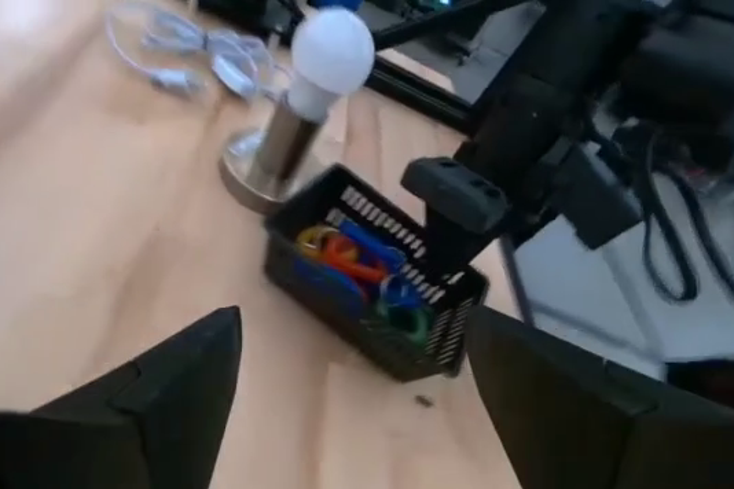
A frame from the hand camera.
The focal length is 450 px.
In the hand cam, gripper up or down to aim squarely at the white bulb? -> Up.
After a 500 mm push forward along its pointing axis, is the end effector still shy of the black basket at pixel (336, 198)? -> No.
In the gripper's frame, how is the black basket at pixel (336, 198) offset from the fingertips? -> Right 5 mm, down 30 mm, forward 270 mm.
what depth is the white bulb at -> Roughly 297 mm.
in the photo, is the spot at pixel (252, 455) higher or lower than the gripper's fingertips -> Lower.
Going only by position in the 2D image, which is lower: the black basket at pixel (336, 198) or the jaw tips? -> The jaw tips.
